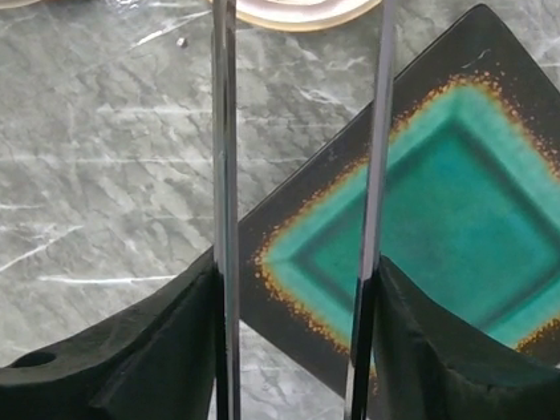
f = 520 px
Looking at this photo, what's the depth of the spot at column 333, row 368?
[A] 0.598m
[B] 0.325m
B
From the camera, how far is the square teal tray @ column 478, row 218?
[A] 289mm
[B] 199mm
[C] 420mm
A
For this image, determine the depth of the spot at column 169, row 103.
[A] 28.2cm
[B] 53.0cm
A
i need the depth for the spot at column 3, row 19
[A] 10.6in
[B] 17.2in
A
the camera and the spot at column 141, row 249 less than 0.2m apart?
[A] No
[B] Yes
A
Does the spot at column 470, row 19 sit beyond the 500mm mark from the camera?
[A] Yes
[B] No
B
